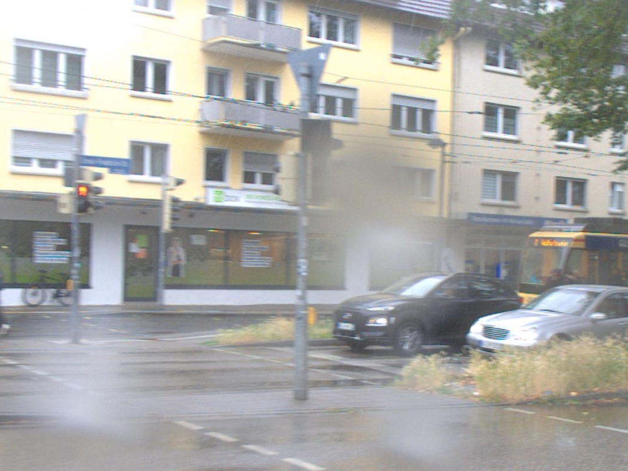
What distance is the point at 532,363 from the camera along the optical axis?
12.4m

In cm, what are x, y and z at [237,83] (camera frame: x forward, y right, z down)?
(3492, -278, -526)

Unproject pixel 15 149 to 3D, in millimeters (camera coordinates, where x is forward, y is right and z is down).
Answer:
(30777, -9499, -2599)

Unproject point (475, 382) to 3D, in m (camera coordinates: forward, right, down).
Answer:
(13.13, 2.23, 1.94)

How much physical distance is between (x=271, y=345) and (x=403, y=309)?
2868mm

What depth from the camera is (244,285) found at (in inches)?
1379

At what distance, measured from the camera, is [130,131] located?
107 ft

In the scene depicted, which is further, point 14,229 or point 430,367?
point 14,229

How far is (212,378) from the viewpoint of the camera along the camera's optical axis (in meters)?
13.3

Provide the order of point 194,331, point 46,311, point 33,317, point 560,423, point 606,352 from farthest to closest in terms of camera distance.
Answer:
point 33,317
point 46,311
point 194,331
point 606,352
point 560,423

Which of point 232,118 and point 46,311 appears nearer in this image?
point 46,311

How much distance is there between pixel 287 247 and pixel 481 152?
1048 centimetres

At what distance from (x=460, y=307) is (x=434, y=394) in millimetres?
6448

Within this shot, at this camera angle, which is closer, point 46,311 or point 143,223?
point 46,311

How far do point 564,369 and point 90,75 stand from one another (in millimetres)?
23252

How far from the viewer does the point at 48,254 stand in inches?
1230

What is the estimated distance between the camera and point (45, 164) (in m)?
31.5

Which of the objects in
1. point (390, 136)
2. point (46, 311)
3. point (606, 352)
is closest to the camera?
point (606, 352)

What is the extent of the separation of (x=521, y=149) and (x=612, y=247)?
12.8m

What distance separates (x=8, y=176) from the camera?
100 ft

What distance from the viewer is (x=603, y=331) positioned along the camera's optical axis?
1602cm

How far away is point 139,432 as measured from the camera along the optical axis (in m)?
9.17

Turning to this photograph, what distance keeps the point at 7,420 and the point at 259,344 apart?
9.81 meters
